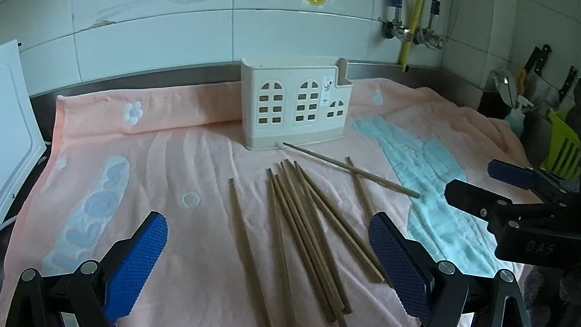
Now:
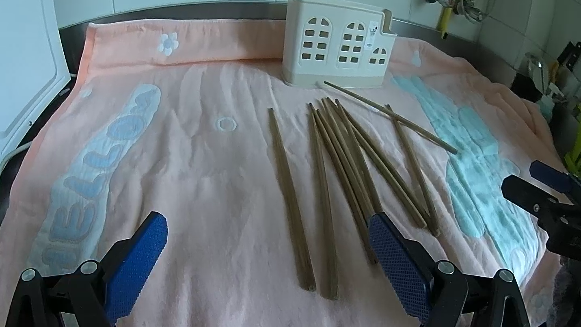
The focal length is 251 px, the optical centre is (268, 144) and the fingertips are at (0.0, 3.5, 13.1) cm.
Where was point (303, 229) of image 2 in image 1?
[262, 296]
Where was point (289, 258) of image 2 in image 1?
[252, 323]
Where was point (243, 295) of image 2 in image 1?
out of view
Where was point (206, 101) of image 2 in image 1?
[170, 174]
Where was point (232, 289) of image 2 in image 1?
out of view
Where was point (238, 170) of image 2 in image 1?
[202, 246]
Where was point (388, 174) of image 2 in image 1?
[345, 234]
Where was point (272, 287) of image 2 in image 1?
out of view
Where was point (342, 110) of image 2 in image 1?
[300, 171]
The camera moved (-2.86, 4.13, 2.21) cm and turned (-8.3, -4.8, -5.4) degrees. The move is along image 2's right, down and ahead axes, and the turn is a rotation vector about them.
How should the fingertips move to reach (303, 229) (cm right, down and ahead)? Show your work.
Match in image 1: (262, 296)
Lens distortion: too large to triangulate
Depth by eye ≈ 20.1 cm
Right of the camera ≈ 2.9 cm
Down from the camera ≈ 7.2 cm
Offset = (right, down, depth) - fingertips = (2.9, 7.2, 20.1) - (0.0, 3.5, 13.1) = (2.9, 3.7, 7.0) cm
Between the fingers? no
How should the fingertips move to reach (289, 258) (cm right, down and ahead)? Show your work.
Match in image 1: (252, 323)
Lens distortion: too large to triangulate
Depth by eye ≈ 18.2 cm
Right of the camera ≈ 1.7 cm
Down from the camera ≈ 9.0 cm
Offset = (right, down, depth) - fingertips = (1.7, 9.0, 18.2) - (0.0, 3.5, 13.1) = (1.7, 5.5, 5.1) cm
Between the fingers? no
